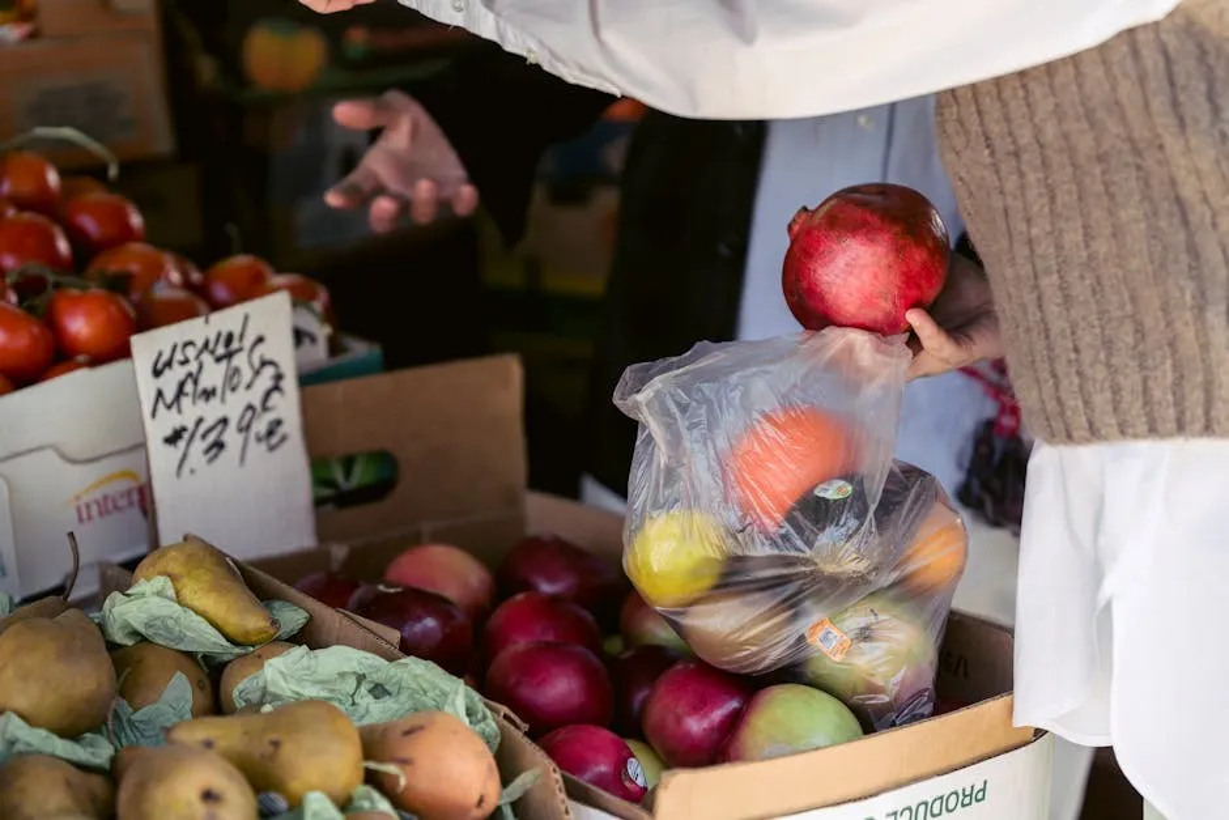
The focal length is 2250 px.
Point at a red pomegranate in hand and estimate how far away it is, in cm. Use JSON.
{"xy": [864, 259], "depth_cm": 140.3}
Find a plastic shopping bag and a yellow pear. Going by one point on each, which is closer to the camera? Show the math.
Plastic shopping bag: at (791, 517), depth ≈ 133.5 cm
Yellow pear: at (286, 748), depth ≈ 113.7 cm
Compare the depths: 113.7 < 133.5
Answer: yellow pear
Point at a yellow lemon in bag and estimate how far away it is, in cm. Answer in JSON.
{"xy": [676, 557], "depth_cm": 134.3}
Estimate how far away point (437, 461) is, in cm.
183.3
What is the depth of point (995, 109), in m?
1.296
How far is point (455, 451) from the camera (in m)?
1.839
